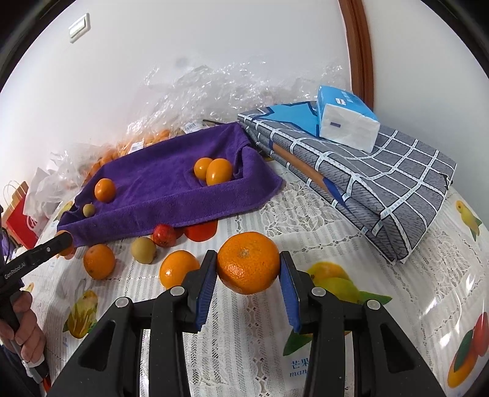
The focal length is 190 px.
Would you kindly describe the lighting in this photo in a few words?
Bright, with some glare on the tablecloth.
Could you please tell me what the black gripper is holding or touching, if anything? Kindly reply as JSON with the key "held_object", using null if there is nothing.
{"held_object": "orange"}
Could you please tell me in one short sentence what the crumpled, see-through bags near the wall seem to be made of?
They seem to be made of clear plastic.
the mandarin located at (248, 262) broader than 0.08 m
No.
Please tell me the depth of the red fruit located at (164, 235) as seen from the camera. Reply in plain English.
The red fruit located at (164, 235) lies at roughly 0.170 m from the camera.
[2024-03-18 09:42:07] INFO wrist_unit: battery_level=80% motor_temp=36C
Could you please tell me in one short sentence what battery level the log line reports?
The log line reports a battery level of 80%.
